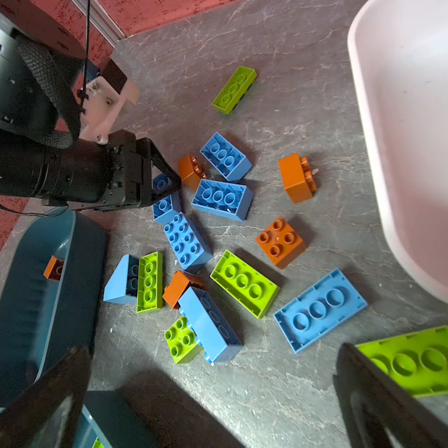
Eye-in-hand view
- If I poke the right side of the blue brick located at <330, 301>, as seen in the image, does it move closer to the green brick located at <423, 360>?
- No.
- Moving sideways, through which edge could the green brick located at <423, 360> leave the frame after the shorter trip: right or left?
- Right.
